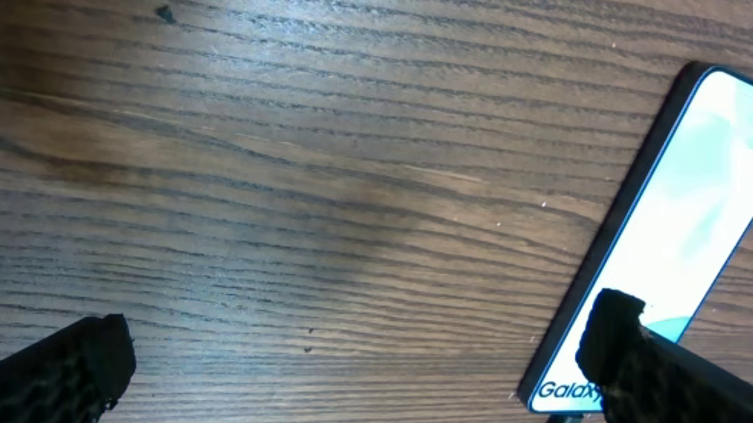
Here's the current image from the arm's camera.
<question>Is the phone on the gripper's right or left side?</question>
<answer>Right.</answer>
